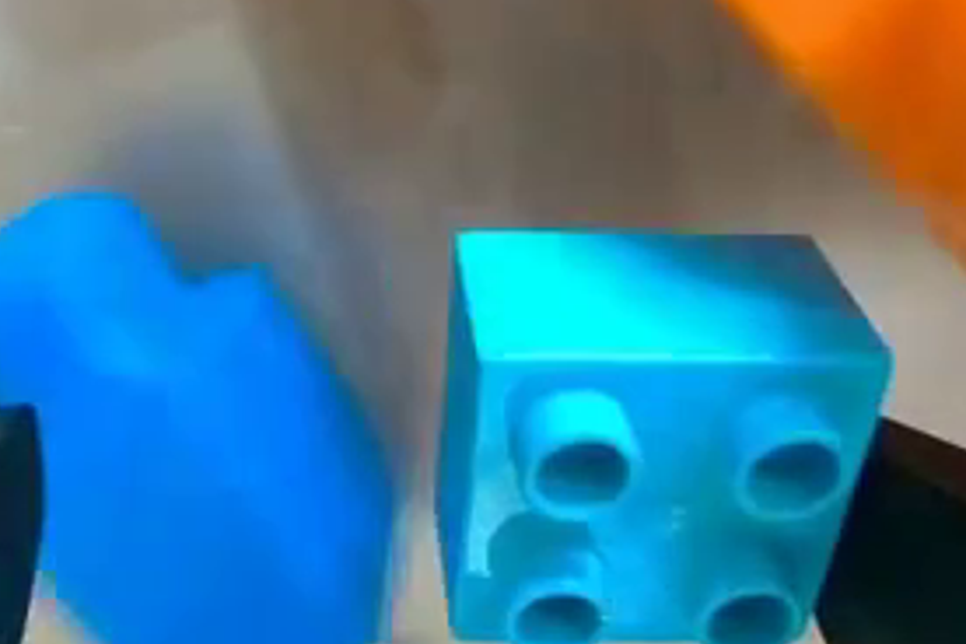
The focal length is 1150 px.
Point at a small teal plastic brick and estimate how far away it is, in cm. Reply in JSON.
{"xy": [666, 362], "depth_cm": 8.3}
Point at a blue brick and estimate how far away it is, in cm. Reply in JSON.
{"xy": [215, 537], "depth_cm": 12.6}
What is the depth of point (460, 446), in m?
0.093
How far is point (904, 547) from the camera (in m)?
0.088
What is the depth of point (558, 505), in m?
0.084
